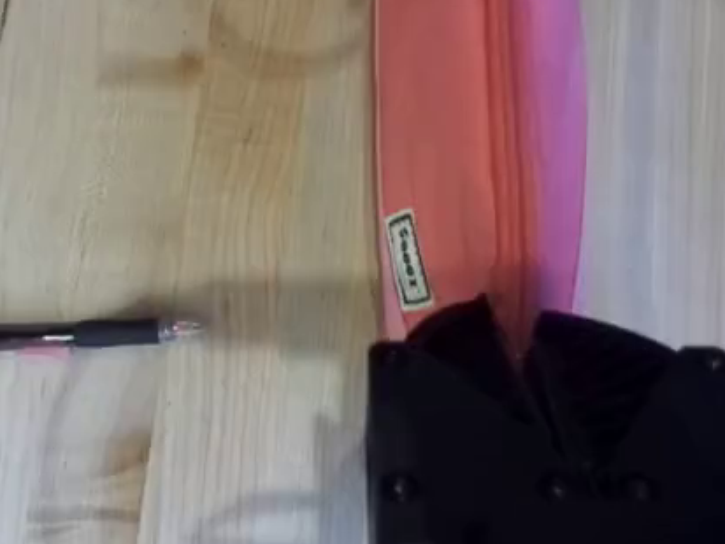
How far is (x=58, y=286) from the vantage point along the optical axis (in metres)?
0.271

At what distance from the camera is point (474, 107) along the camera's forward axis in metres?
0.205

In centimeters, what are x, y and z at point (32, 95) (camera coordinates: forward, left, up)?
(28.3, 14.6, 7.8)

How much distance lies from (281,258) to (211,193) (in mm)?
42

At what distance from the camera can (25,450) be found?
0.261 metres

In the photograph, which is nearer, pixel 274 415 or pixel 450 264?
pixel 450 264

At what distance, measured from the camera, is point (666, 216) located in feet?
0.956

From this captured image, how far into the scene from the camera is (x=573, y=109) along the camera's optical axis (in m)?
0.210

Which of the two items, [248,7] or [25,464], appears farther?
[248,7]

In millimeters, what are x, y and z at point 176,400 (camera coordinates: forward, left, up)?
(267, 78, -54)

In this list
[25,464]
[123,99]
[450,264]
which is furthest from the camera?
[123,99]

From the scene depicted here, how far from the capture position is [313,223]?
0.281m

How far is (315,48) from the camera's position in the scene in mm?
293

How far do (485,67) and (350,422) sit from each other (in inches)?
5.95

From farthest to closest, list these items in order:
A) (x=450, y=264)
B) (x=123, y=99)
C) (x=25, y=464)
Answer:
(x=123, y=99) > (x=25, y=464) > (x=450, y=264)

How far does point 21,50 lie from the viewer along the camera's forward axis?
0.936 feet

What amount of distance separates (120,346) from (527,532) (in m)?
0.210

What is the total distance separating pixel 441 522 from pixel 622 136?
0.241 m

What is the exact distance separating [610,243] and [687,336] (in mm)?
53

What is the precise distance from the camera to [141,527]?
0.259 meters

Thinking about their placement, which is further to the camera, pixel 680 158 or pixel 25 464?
pixel 680 158

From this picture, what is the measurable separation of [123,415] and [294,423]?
0.233 feet

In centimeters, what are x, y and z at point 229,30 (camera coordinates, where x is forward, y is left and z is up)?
(29.2, 6.1, 11.0)
